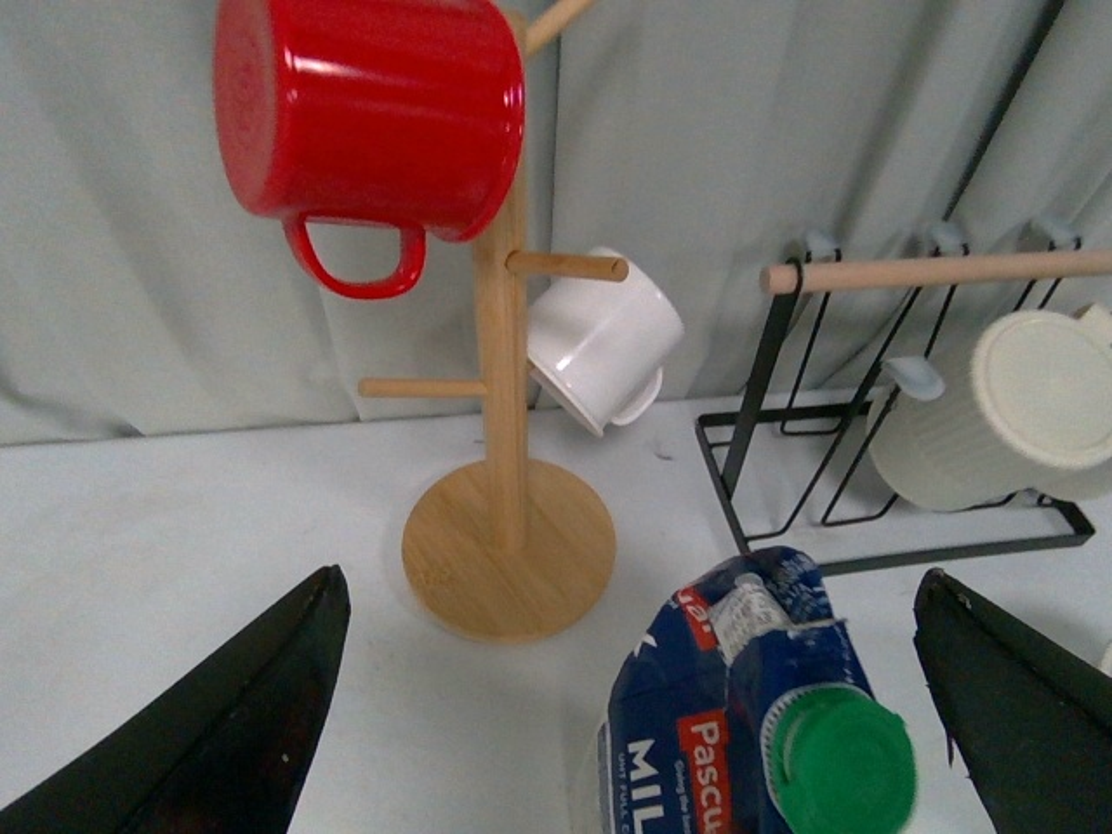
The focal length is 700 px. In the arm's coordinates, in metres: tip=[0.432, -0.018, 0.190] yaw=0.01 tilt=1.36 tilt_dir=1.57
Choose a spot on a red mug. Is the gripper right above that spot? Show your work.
Red mug: pixel (369, 112)
Going straight down, the gripper lands: below the picture
Error right in the picture ≈ -0.059 m
Error up in the picture ≈ 0.126 m
Picture right, in the arm's axes = (cos(yaw), sin(yaw)) = (cos(0.01), sin(0.01)) = (1.000, 0.010)
Picture up, in the arm's axes = (-sin(yaw), cos(yaw)) = (-0.010, 1.000)
Move = error right × picture right + error up × picture up = -0.059 × (1.000, 0.010) + 0.126 × (-0.010, 1.000) = (-0.060, 0.125) m
New position = tip + move = (0.432, -0.018) + (-0.060, 0.125) = (0.372, 0.107) m
Length of the move = √((-0.060)² + 0.125²) = 0.139 m
Lined up (within 0.02 m)? 0.139 ≥ 0.02, so no
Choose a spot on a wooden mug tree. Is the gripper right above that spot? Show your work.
Wooden mug tree: pixel (508, 539)
Going straight down, the gripper lands: below the picture
Error right in the picture ≈ -0.025 m
Error up in the picture ≈ 0.185 m
Picture right, in the arm's axes = (cos(yaw), sin(yaw)) = (cos(0.01), sin(0.01)) = (1.000, 0.010)
Picture up, in the arm's axes = (-sin(yaw), cos(yaw)) = (-0.010, 1.000)
Move = error right × picture right + error up × picture up = -0.025 × (1.000, 0.010) + 0.185 × (-0.010, 1.000) = (-0.027, 0.185) m
New position = tip + move = (0.432, -0.018) + (-0.027, 0.185) = (0.405, 0.167) m
Length of the move = √((-0.027)² + 0.185²) = 0.187 m
Lined up (within 0.02 m)? 0.187 ≥ 0.02, so no
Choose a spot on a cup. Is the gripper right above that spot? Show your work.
Cup: pixel (603, 337)
Going straight down, the gripper lands: below the picture
Error right in the picture ≈ 0.017 m
Error up in the picture ≈ 0.199 m
Picture right, in the arm's axes = (cos(yaw), sin(yaw)) = (cos(0.01), sin(0.01)) = (1.000, 0.010)
Picture up, in the arm's axes = (-sin(yaw), cos(yaw)) = (-0.010, 1.000)
Move = error right × picture right + error up × picture up = 0.017 × (1.000, 0.010) + 0.199 × (-0.010, 1.000) = (0.015, 0.199) m
New position = tip + move = (0.432, -0.018) + (0.015, 0.199) = (0.447, 0.181) m
Length of the move = √(0.015² + 0.199²) = 0.200 m
Lined up (within 0.02 m)? 0.200 ≥ 0.02, so no
